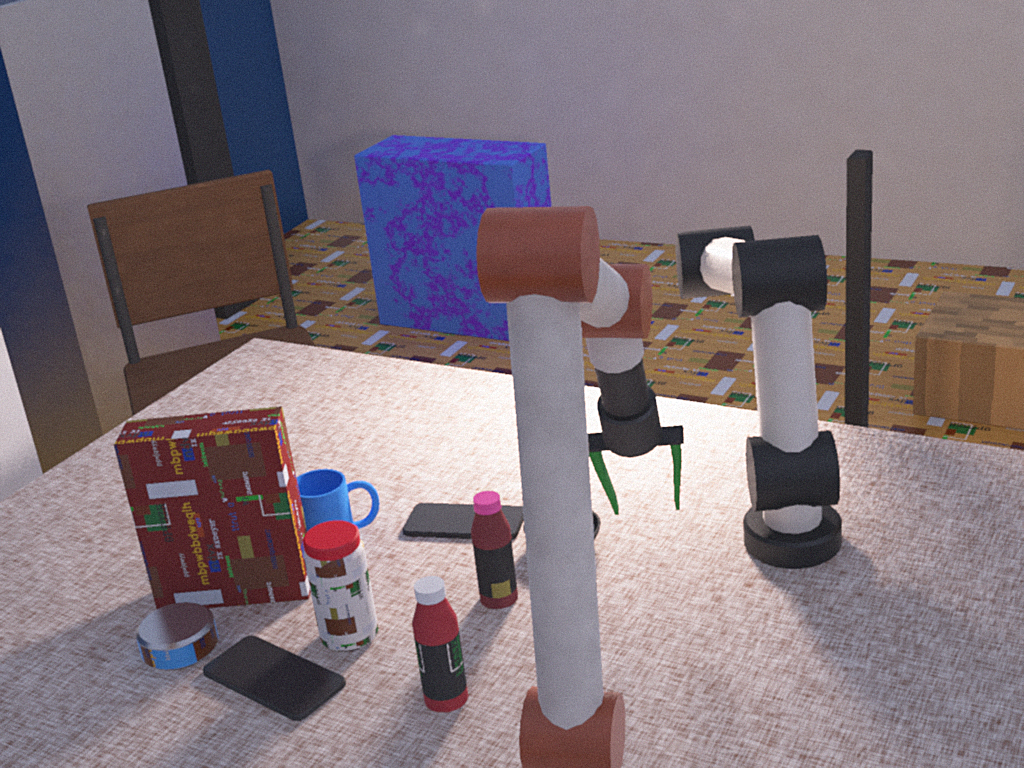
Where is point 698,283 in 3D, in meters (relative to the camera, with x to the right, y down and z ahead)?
(0.229, -0.123, 1.653)

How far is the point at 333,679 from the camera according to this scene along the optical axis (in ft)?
4.601

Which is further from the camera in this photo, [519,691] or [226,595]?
[226,595]

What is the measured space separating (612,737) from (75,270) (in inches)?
101.72

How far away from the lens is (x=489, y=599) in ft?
4.908

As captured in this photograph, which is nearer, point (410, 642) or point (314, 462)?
point (410, 642)

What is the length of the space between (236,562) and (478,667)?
317 millimetres

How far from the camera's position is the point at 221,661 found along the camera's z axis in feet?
4.757

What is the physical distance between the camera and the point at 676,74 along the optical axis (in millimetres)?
4537

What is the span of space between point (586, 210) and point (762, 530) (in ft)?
2.211

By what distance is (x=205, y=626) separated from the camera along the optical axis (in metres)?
1.466

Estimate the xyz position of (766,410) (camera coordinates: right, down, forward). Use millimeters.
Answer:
(281, 29, 1489)

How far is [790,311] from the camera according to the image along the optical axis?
1.462 meters

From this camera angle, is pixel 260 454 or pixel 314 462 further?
pixel 314 462

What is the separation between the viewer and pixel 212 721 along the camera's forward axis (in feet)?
4.507

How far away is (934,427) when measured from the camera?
3450 mm

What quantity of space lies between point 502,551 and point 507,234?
586 millimetres

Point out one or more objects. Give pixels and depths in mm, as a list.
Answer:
- box (216, 507): 1497 mm
- jar (340, 585): 1413 mm
